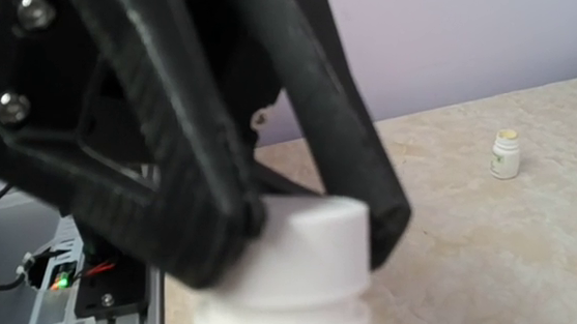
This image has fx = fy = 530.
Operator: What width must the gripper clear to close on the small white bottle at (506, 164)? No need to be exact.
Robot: Approximately 3 cm
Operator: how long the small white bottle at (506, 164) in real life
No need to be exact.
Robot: Approximately 5 cm
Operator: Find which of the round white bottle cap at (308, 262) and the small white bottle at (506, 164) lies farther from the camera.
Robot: The small white bottle
